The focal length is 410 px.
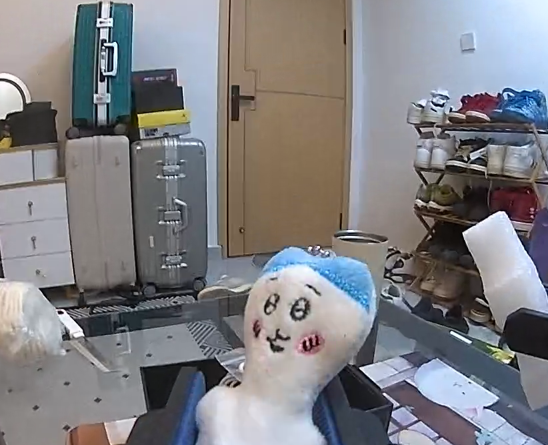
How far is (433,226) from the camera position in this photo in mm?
2040

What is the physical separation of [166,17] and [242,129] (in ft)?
2.697

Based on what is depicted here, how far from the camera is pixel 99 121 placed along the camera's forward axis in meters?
1.669

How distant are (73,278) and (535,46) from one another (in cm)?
235.2

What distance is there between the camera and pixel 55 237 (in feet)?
5.379

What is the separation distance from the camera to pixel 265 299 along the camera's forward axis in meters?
0.110

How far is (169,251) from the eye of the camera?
1.837 meters

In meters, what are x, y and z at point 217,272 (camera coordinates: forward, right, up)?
(2.154, -0.299, -0.262)

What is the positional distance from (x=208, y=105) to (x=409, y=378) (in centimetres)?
212.5

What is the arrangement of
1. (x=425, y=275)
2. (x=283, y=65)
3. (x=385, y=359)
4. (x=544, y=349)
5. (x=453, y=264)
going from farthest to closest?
(x=283, y=65) → (x=425, y=275) → (x=453, y=264) → (x=385, y=359) → (x=544, y=349)

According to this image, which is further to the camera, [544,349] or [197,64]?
[197,64]

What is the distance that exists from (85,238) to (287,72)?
1.565 m

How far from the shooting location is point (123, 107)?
1720mm

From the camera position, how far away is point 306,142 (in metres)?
2.617

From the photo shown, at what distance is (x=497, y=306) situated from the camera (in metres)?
0.154

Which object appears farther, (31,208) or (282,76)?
(282,76)

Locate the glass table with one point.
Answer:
(101, 402)

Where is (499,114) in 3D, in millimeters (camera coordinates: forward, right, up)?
(1414, 887, 449)
